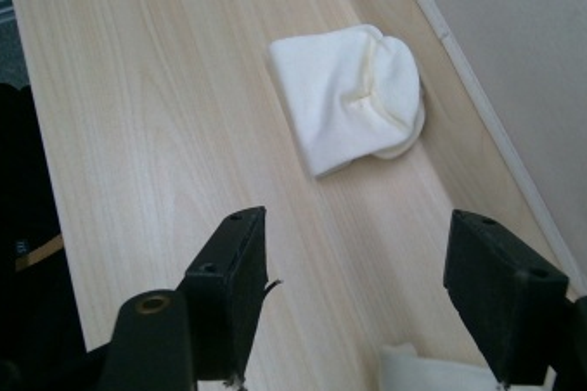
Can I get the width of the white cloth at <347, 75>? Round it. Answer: Width-wise, the white cloth at <347, 75> comes in at 7 centimetres.
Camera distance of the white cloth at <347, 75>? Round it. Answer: The distance from the camera to the white cloth at <347, 75> is 21 centimetres.
